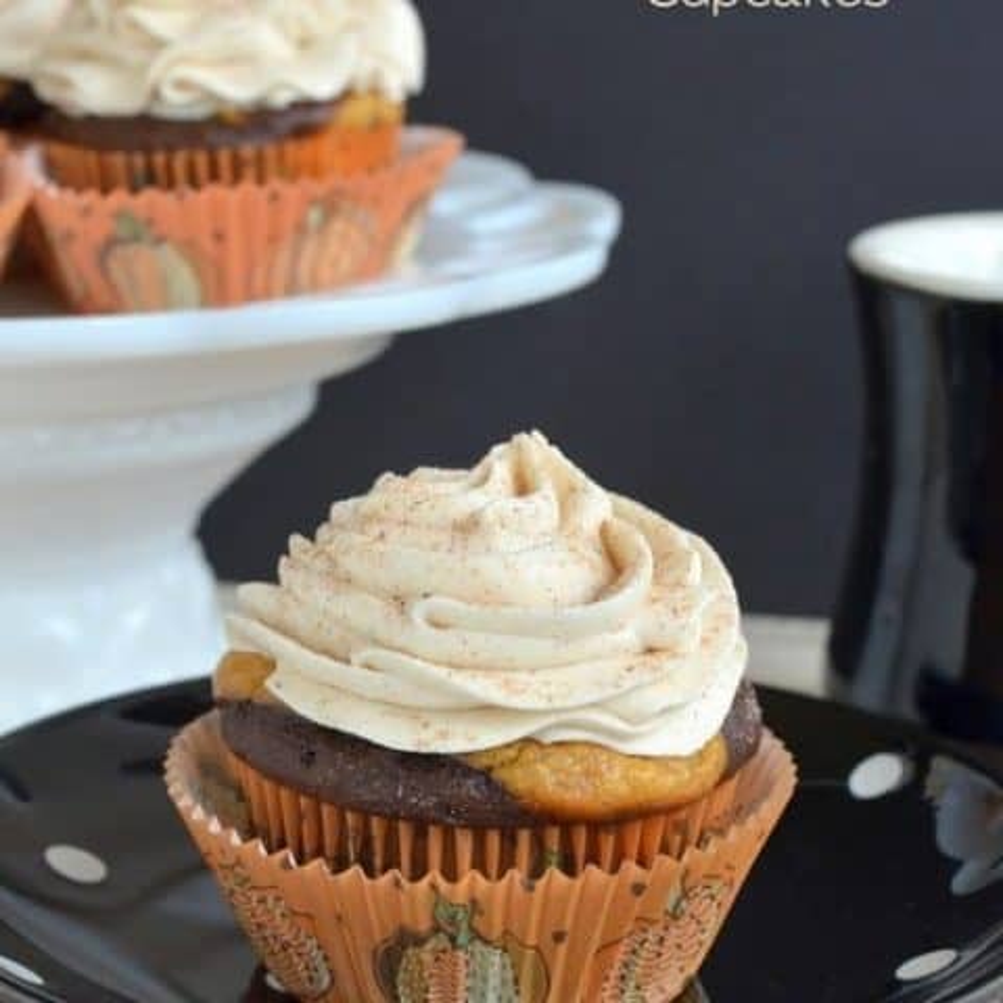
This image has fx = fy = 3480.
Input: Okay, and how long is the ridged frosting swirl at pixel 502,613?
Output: 6.0cm or so.
